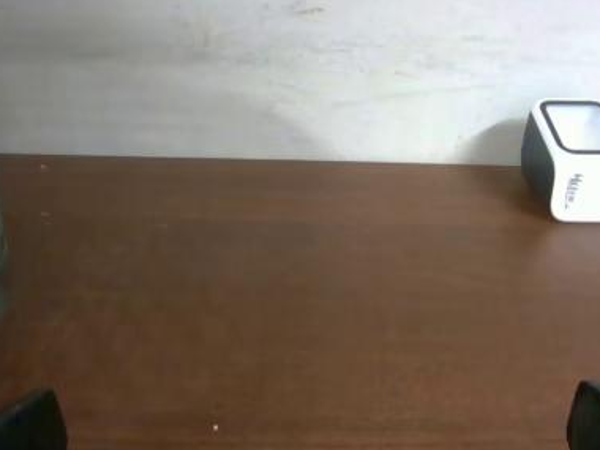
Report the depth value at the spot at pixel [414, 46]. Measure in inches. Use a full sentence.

The distance from the camera to the spot at pixel [414, 46] is 22.0 inches.

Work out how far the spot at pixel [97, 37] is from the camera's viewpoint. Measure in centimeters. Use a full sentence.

The z-distance from the camera to the spot at pixel [97, 37] is 58.0 centimeters.

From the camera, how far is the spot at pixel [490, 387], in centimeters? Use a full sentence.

The distance between the lens and the spot at pixel [490, 387] is 31.7 centimeters.

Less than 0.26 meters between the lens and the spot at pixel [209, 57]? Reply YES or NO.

NO.

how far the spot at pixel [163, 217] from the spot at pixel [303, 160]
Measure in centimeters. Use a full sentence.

From the spot at pixel [163, 217] to the spot at pixel [303, 160] it is 19.9 centimeters.

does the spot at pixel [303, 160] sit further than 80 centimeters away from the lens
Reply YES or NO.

NO.

